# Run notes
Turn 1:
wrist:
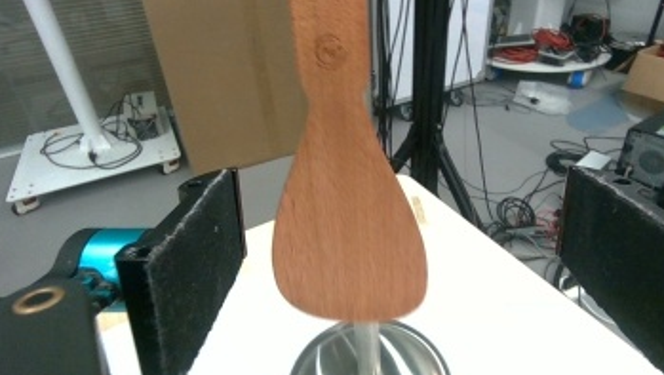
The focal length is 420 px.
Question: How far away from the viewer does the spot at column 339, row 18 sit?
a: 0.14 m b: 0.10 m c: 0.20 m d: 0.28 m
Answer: a

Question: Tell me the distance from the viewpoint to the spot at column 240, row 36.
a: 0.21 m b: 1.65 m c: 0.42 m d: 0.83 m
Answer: b

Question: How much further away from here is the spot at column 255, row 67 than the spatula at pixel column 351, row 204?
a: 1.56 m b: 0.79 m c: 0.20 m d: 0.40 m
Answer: a

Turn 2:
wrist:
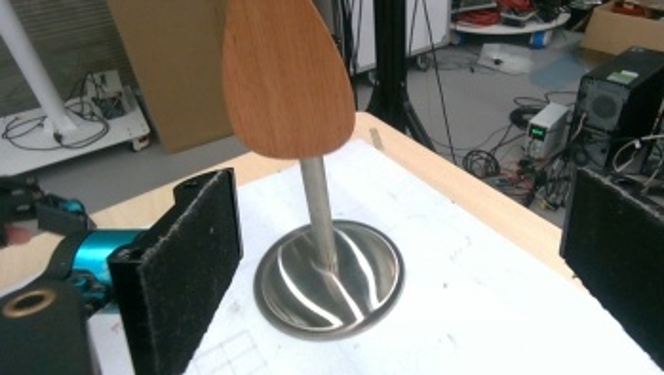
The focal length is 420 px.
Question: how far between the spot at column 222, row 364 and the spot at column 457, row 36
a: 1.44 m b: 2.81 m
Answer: b

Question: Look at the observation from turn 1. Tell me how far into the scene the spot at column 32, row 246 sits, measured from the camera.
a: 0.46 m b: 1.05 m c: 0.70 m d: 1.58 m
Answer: d

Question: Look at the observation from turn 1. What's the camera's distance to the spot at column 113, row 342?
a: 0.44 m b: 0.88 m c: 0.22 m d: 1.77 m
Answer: a

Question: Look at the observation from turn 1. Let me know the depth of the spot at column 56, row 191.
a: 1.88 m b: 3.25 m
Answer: a

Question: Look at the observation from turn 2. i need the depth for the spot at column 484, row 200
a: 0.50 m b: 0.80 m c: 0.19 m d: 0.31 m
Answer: a

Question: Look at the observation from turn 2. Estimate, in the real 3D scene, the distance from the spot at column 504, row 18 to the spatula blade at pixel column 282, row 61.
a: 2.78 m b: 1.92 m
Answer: a

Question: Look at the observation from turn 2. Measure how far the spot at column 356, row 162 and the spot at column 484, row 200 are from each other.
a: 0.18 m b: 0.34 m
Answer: a

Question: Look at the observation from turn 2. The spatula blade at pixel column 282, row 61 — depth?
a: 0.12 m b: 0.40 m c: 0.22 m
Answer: c

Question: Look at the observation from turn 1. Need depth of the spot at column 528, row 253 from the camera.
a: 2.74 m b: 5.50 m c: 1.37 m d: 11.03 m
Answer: c

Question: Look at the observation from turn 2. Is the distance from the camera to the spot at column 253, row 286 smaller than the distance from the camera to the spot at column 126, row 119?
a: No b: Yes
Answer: b

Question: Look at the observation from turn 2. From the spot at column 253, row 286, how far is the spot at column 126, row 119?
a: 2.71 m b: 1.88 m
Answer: b

